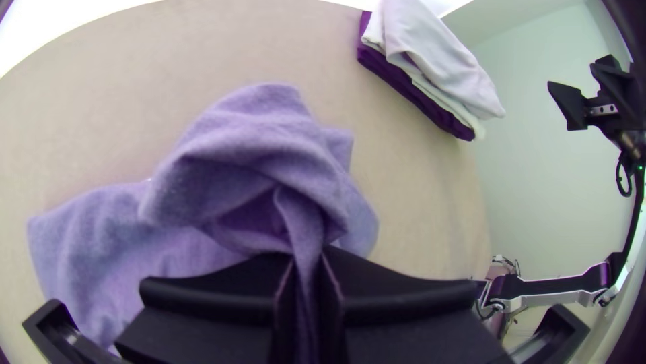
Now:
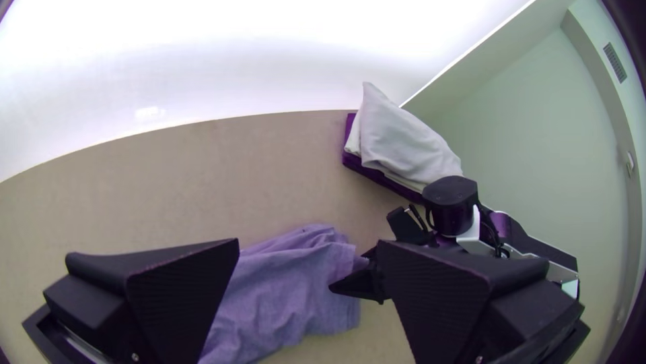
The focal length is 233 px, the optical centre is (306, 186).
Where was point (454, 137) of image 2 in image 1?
hidden
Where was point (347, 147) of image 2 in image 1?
[366, 37]
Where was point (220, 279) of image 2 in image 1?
on the gripper
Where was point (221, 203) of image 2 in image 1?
[176, 90]
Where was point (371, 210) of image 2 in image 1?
[394, 124]
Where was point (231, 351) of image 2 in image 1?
hidden
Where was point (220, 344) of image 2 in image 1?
hidden
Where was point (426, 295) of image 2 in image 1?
on the gripper
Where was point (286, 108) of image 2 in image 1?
out of view
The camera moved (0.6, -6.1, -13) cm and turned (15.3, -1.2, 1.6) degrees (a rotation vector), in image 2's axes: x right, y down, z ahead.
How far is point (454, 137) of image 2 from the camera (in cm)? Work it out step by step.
In image 1: hidden, so can't triangulate
Depth by eye: about 158.6 cm
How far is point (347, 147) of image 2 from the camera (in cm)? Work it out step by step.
In image 1: (366, 37)
Lens distortion: too large to triangulate
Depth by eye: about 45.6 cm
